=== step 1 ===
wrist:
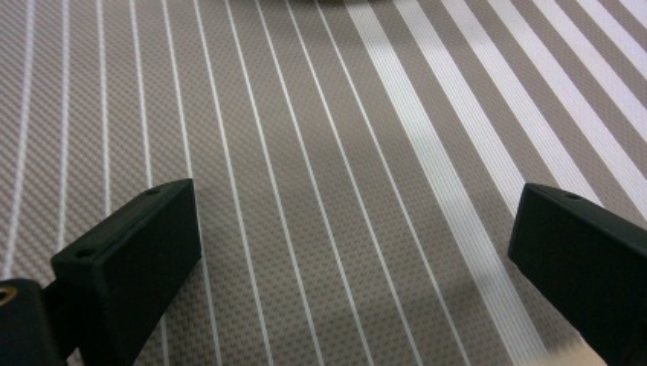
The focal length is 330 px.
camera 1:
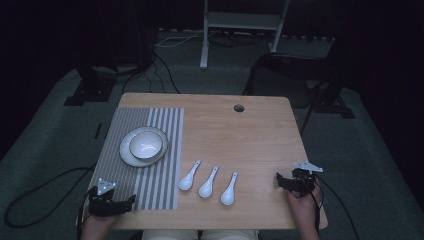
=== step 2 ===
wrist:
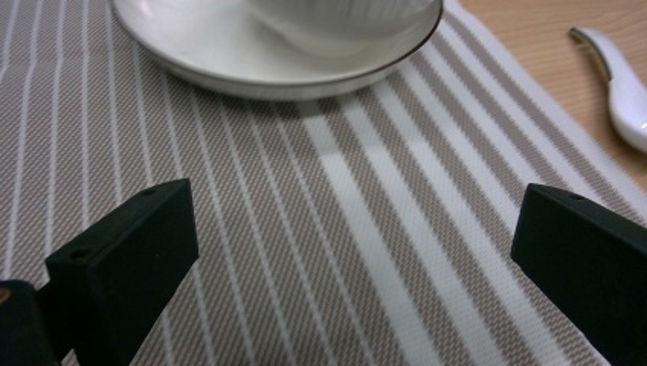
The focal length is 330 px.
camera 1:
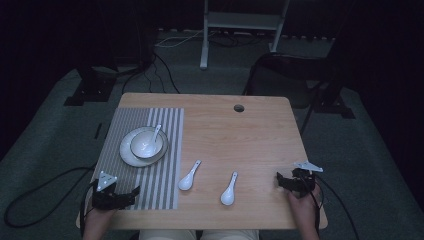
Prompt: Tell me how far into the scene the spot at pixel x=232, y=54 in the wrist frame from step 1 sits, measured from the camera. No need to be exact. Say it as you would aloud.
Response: Five inches.

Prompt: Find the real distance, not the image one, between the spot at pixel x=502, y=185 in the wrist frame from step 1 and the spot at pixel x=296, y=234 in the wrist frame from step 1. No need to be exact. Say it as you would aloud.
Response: Three inches.

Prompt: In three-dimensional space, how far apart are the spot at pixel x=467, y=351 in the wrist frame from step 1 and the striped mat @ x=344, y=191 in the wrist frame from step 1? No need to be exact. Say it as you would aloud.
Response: Two inches.

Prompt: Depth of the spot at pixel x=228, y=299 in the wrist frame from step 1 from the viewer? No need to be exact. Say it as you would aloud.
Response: Four inches.

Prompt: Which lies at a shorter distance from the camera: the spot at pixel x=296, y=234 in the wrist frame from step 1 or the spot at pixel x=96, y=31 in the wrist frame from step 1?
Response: The spot at pixel x=296, y=234 in the wrist frame from step 1.

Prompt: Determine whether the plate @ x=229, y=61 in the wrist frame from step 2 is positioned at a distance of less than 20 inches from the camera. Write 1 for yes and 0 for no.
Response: 1

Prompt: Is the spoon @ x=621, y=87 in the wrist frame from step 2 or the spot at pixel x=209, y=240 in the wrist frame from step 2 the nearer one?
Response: The spot at pixel x=209, y=240 in the wrist frame from step 2.

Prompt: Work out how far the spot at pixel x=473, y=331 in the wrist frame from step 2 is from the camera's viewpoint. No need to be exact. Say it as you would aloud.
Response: Five inches.

